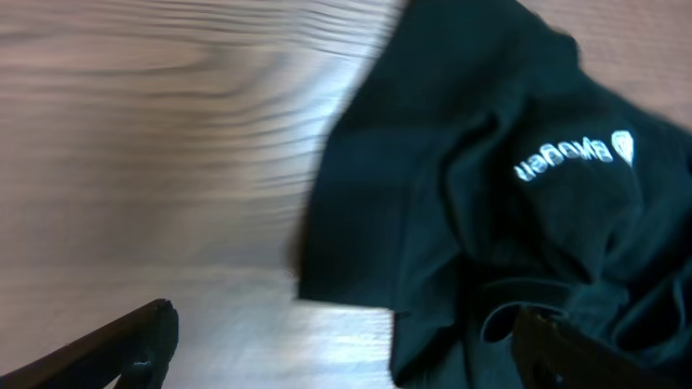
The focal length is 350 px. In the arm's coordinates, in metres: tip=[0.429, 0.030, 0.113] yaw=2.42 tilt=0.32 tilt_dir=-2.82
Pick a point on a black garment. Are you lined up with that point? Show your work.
Black garment: pixel (501, 200)
Where the gripper would land: (312, 217)
Error right in the image ≈ 0.104 m
Error up in the image ≈ 0.014 m
Image right, in the arm's axes = (cos(yaw), sin(yaw)) = (cos(2.42), sin(2.42)) = (-0.751, 0.661)
Image up, in the arm's axes = (-sin(yaw), cos(yaw)) = (-0.661, -0.751)
Move = error right · image right + error up · image up = 0.104 · (-0.751, 0.661) + 0.014 · (-0.661, -0.751) = (-0.087, 0.058) m
Target = tip + move = (0.429, 0.030) + (-0.087, 0.058) = (0.342, 0.088) m
Distance to move = √((-0.087)² + 0.058²) = 0.105 m
Lined up (within 0.02 m)? 0.105 ≥ 0.02, so no
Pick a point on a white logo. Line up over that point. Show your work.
White logo: pixel (623, 141)
Where the gripper would land: (312, 217)
Error right in the image ≈ 0.156 m
Error up in the image ≈ 0.048 m
Image right, in the arm's axes = (cos(yaw), sin(yaw)) = (cos(2.42), sin(2.42)) = (-0.751, 0.661)
Image up, in the arm's axes = (-sin(yaw), cos(yaw)) = (-0.661, -0.751)
Move = error right · image right + error up · image up = 0.156 · (-0.751, 0.661) + 0.048 · (-0.661, -0.751) = (-0.149, 0.067) m
Target = tip + move = (0.429, 0.030) + (-0.149, 0.067) = (0.280, 0.097) m
Distance to move = √((-0.149)² + 0.067²) = 0.163 m
Already lined up (within 0.02 m)? 0.163 ≥ 0.02, so no
